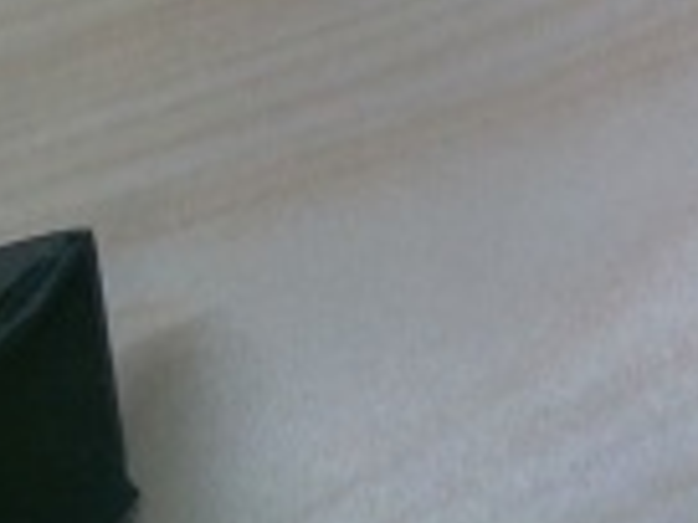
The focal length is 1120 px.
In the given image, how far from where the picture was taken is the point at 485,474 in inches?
3.80

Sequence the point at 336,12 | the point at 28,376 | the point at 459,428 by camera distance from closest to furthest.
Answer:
the point at 28,376 < the point at 459,428 < the point at 336,12

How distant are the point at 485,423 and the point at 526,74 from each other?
3.6 cm

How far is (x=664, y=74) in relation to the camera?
0.359ft

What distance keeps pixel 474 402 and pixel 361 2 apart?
46 millimetres

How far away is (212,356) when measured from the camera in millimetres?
105

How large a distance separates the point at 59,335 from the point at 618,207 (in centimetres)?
5.2

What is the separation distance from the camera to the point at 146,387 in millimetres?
106

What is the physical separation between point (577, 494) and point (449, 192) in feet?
0.103

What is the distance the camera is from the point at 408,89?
113mm

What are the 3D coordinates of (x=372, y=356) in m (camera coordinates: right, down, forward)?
(0.002, 0.008, 0.102)

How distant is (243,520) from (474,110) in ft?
0.146

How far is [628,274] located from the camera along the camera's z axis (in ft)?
0.333

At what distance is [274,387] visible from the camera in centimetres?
10.3

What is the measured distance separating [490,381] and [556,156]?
0.024 meters

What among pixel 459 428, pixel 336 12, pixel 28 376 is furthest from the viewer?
pixel 336 12

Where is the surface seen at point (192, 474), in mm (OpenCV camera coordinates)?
(-13, 18, 101)

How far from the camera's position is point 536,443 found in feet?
0.317

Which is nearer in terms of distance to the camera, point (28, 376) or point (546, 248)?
point (28, 376)

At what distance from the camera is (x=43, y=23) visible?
12.4 cm

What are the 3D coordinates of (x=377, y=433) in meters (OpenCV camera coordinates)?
(0.003, 0.015, 0.099)
